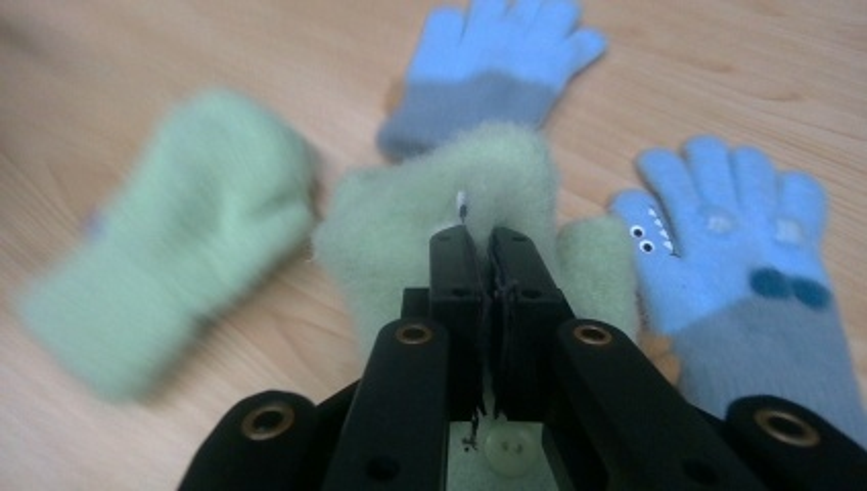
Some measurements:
range to the green mitten at 209,213	6.2 inches
real length of the green mitten at 209,213	4.2 inches
